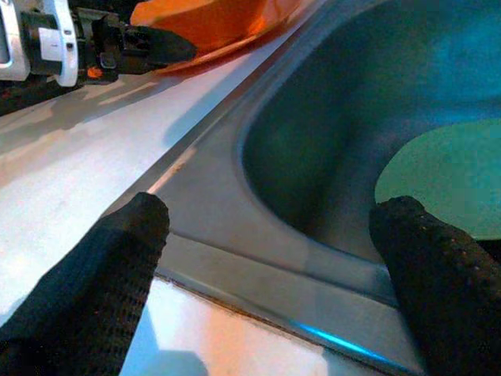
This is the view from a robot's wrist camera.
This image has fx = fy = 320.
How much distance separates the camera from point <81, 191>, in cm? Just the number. 22
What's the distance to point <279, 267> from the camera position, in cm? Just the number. 12
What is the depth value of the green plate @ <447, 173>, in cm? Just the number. 33
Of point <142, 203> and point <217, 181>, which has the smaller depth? point <142, 203>
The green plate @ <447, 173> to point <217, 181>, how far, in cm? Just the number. 27
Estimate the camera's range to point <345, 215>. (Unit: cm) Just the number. 34
